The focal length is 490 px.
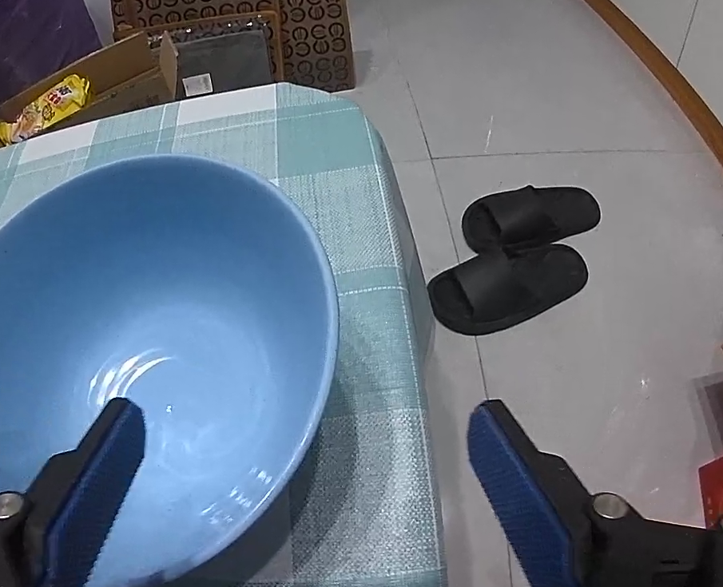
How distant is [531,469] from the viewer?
8.7cm

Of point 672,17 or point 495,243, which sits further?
point 672,17

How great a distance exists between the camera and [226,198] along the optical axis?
0.620 feet

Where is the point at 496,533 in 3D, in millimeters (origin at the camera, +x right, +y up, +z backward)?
(183, -311, -572)

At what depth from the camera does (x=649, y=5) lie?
0.967 m

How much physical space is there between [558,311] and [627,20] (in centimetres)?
99.2

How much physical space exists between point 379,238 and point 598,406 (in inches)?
21.75

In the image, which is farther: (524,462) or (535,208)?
(535,208)

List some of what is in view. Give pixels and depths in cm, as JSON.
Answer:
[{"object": "big light-blue bowl", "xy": [154, 318], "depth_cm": 23.0}]

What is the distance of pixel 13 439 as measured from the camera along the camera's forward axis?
16.3 centimetres

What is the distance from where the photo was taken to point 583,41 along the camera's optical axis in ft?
3.826

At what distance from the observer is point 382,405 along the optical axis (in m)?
0.218

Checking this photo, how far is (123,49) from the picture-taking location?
711mm

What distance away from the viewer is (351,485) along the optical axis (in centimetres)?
20.0

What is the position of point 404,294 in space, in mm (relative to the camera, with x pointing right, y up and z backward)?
(22, 0, -250)

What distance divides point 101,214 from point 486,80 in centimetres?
106.4

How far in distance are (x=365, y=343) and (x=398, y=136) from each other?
803 millimetres

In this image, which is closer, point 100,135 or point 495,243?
point 100,135
